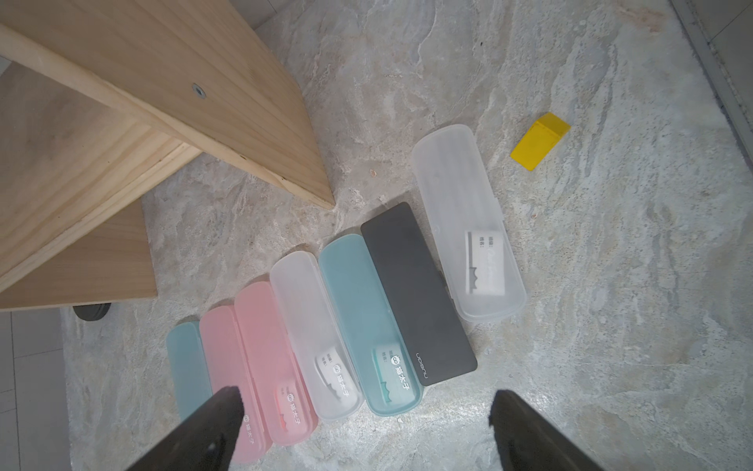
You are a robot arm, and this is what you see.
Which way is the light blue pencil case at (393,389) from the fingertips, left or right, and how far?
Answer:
1.3 inches right
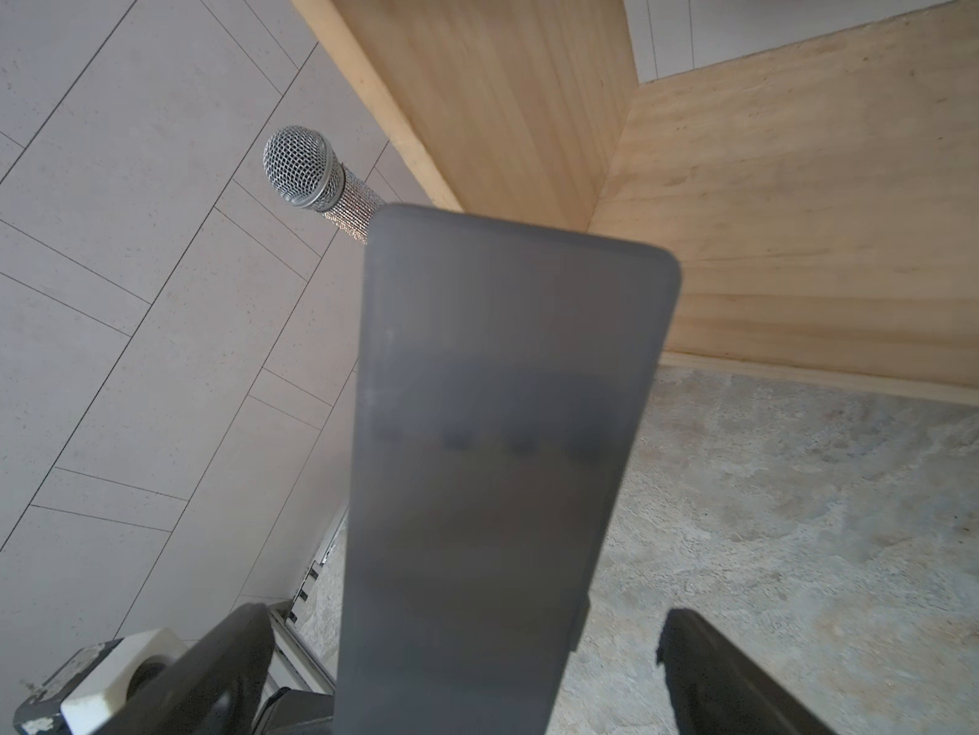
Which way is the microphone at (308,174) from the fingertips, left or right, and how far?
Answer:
4.4 inches left
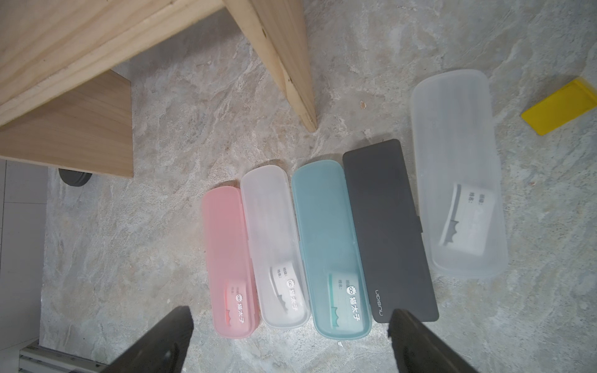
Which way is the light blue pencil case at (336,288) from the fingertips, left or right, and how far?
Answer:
2.4 inches right
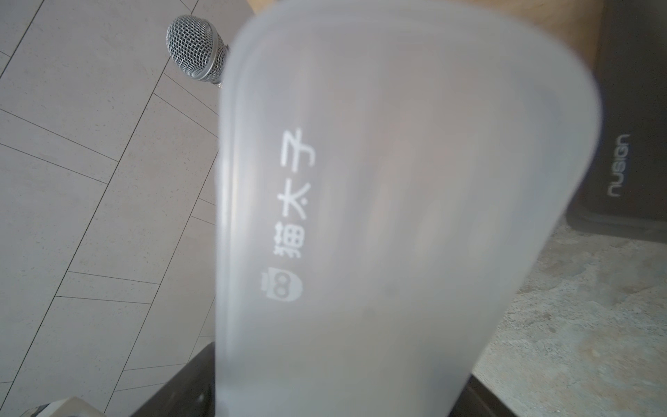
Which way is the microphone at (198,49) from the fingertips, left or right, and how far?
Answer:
4.7 inches left
